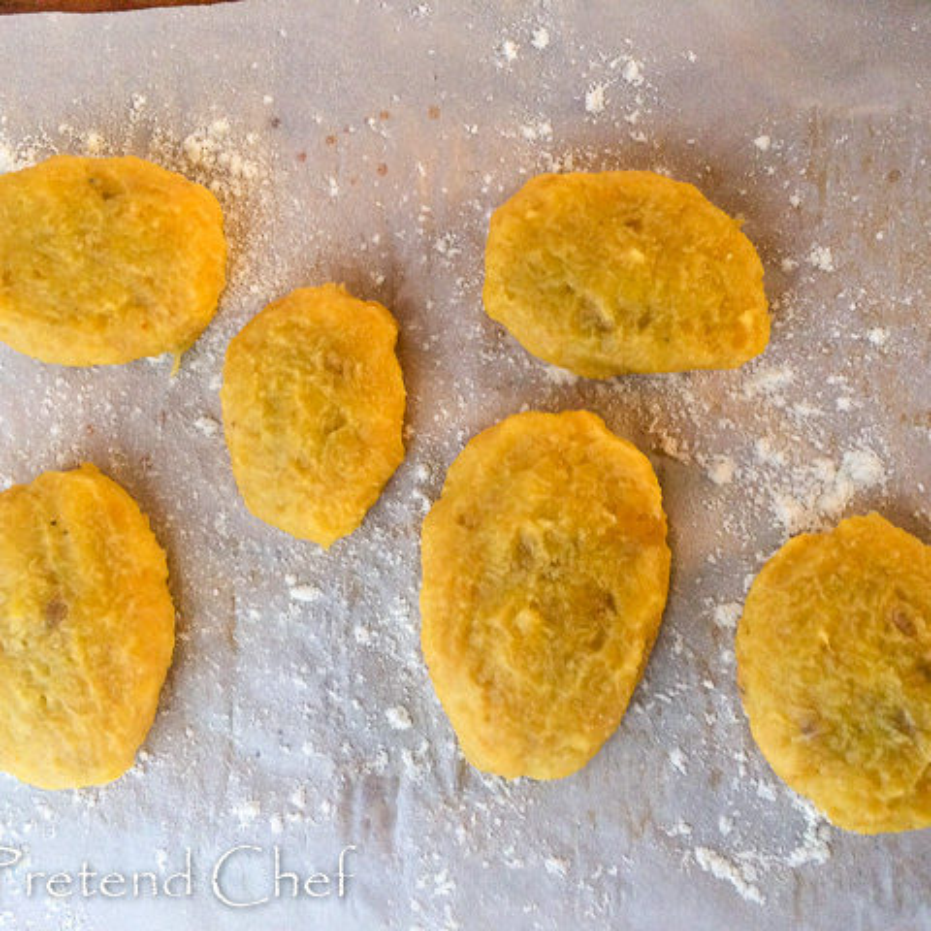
What's the depth of the golden yellow dough at (542, 590) in this frame in centimetres? Round it. Number only.
35
How much distance separates the camera from the spot at (724, 94) in centimetres? Round it. Number only.
37
If I'm looking through this camera, how far away is the spot at (769, 794) in centimetres? Round it. Number only.
36
Please estimate how far the spot at (769, 794) lies from the golden yellow dough at (542, 590). In centimetres, please. Round it. Number only.
8
From this vantage point, how far off is the spot at (295, 255) in centimetres? Round it. Number only.
38
The spot at (600, 303) from the spot at (295, 255), distance in centimetres? Round it. Number only.
9
